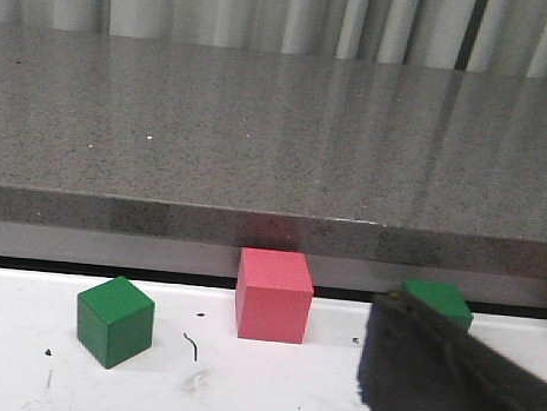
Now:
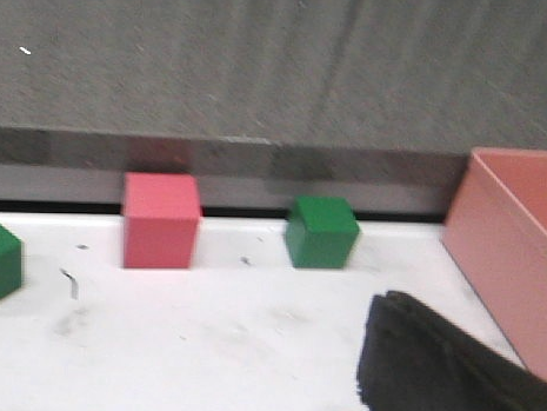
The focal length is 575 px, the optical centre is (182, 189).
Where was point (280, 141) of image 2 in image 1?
[385, 223]
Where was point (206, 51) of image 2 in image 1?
[309, 140]
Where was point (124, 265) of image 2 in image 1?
[239, 335]
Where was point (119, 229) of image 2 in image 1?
[234, 300]
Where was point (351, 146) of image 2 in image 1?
[457, 231]
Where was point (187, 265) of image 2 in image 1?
[300, 339]
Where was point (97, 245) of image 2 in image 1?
[214, 314]
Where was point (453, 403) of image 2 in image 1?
on the gripper
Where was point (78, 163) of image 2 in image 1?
[197, 236]
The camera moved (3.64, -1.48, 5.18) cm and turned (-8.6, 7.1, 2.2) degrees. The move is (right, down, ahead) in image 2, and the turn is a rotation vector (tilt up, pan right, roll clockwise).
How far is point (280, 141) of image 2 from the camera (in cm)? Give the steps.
In image 1: (385, 223)
Lens distortion: small
Without the rotation = (385, 223) rotated by (8.6, -7.1, -2.2) degrees = (308, 130)
Disparity in x = 308 - 280 = 28 px
Pixels from centre = 308 - 182 = 126 px
Depth = (focal length × move right - pixels from centre × move ahead) / disparity = (575 × 3.64 - 126 × 5.18) / 28 = (2093 - 652.68) / 28 = 1440.32 / 28 = 51.4 cm
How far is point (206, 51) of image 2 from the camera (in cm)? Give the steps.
In image 1: (309, 140)
Lens distortion: small
Without the rotation = (309, 140) rotated by (8.6, -7.1, -2.2) degrees = (234, 49)
Disparity in x = 234 - 206 = 28 px
Pixels from centre = 234 - 182 = 52 px
Depth = (focal length × move right - pixels from centre × move ahead) / disparity = (575 × 3.64 - 52 × 5.18) / 28 = (2093 - 269.36) / 28 = 1823.64 / 28 = 65.1 cm
